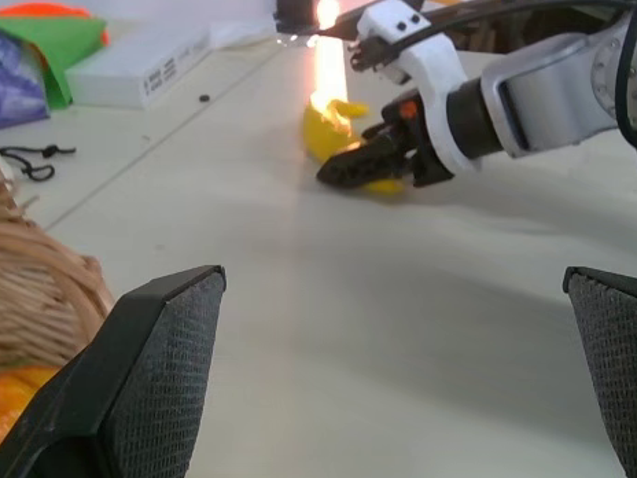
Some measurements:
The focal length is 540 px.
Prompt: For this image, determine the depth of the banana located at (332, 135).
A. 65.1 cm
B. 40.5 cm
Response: B

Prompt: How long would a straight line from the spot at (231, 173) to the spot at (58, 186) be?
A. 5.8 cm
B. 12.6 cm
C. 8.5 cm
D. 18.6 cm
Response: B

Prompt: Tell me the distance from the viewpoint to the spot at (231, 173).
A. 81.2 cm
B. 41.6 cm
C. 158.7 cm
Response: B

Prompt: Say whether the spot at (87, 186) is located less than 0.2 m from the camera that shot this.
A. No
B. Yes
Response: A

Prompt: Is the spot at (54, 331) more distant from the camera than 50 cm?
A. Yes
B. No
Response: B

